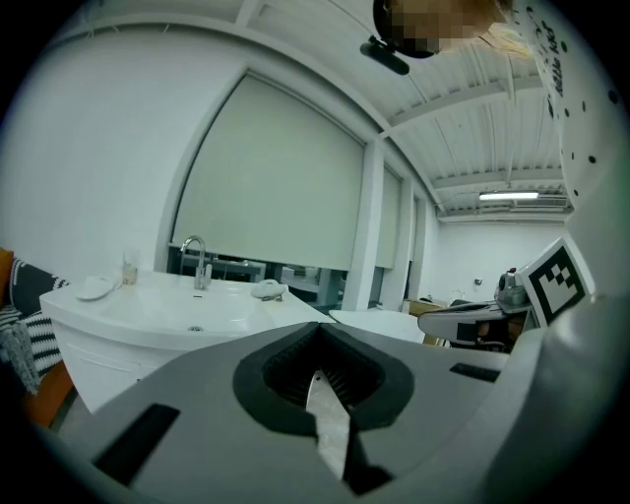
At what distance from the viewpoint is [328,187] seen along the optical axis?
133.1cm

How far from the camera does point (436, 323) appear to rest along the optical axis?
12.9 cm

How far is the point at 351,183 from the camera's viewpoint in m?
1.515

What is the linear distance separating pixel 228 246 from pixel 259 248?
20.9 cm

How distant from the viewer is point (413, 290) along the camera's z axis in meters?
2.567

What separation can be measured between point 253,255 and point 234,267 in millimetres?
600

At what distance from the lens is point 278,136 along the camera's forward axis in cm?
100.3

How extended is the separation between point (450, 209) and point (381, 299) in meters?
3.447

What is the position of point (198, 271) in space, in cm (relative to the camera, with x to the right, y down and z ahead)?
(-56.4, 10.1, 59.3)

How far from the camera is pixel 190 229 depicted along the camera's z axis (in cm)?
74.1

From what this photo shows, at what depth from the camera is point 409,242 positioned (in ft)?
6.839

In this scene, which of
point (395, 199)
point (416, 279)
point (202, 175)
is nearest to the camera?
point (202, 175)

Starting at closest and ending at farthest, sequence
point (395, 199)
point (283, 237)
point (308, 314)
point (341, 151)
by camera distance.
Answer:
point (308, 314) < point (283, 237) < point (341, 151) < point (395, 199)

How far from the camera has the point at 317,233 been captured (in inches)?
50.96

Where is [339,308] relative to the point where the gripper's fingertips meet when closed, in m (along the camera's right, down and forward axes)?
(0.270, 0.671, 1.636)

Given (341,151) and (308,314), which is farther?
(341,151)

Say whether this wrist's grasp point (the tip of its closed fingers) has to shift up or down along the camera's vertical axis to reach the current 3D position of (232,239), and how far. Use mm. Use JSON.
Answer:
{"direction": "up", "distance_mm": 123}

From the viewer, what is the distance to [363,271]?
1.466m

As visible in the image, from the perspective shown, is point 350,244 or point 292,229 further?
point 350,244

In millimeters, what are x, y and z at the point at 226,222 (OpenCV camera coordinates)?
(-584, -178, 869)

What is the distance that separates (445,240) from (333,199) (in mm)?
3896

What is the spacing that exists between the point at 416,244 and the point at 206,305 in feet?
10.890

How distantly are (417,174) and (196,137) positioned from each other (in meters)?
3.207

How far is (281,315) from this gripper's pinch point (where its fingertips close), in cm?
55.1

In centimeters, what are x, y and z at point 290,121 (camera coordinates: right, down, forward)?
(-22.6, -113.2, 104.7)

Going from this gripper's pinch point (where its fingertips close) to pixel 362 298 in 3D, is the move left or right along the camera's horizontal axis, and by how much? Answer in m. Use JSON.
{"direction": "right", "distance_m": 0.480}

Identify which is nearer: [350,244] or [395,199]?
[350,244]
